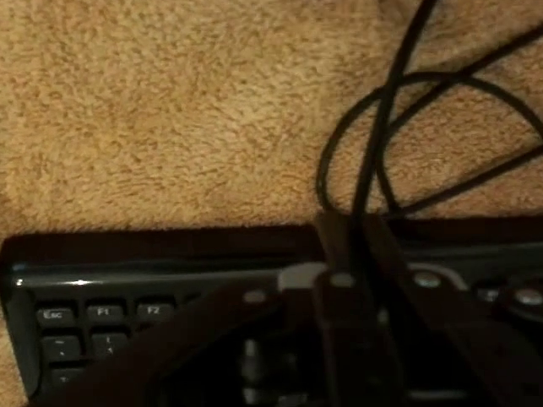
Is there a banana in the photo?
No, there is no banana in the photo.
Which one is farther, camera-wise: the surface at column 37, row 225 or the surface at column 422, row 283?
The surface at column 37, row 225.
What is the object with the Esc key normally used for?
Typing on a computer
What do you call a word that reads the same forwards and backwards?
A word that reads the same both ways is called a palindrome.
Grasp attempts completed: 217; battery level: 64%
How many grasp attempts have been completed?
217 grasp attempts
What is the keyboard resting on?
A tan, fuzzy cloth surface
